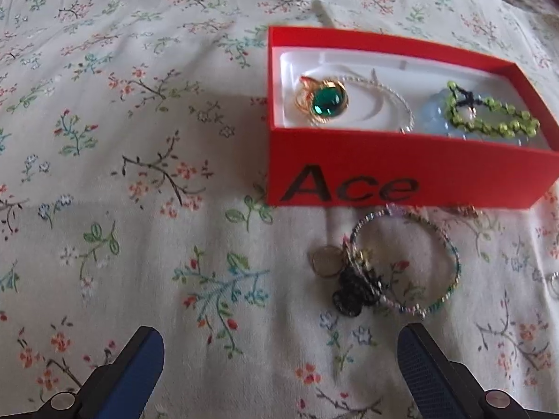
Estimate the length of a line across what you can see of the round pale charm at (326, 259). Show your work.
Actual size ≈ 1.7 cm
Edge pixels: (323, 245), (331, 277)
Apparent size = √((331 - 323)² + (277 - 245)²) = 33 px
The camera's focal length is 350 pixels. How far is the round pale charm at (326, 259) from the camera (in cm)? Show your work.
Distance from the camera = focal length · actual size / apparent size = 350 · 1.7 / 33 = 18.0 cm
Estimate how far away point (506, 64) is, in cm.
18.8
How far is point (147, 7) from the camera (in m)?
0.326
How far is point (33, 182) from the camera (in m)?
0.174
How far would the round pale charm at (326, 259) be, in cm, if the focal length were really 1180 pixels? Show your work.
Distance from the camera = focal length · actual size / apparent size = 1180 · 1.7 / 33 = 60.8 cm
